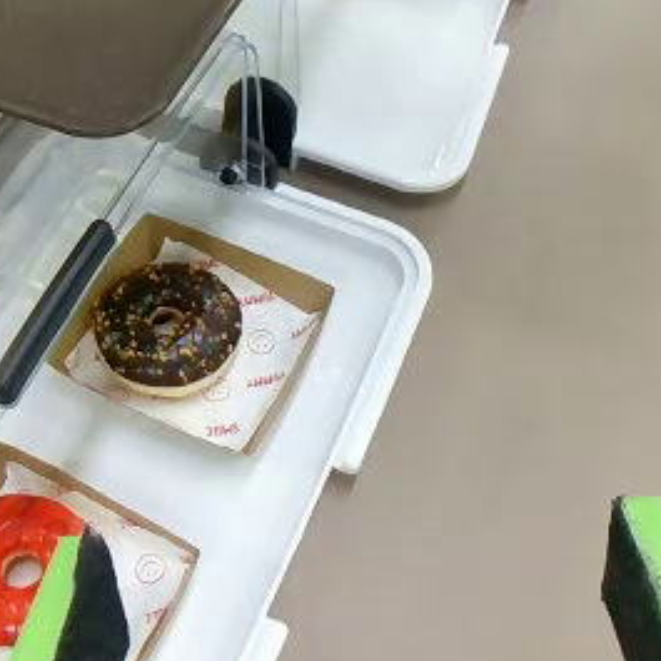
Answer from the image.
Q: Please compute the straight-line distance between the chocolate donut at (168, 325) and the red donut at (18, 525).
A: 0.156 meters.
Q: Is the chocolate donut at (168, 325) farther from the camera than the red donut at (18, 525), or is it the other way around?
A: The chocolate donut.
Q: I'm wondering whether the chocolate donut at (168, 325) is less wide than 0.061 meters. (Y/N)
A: N.
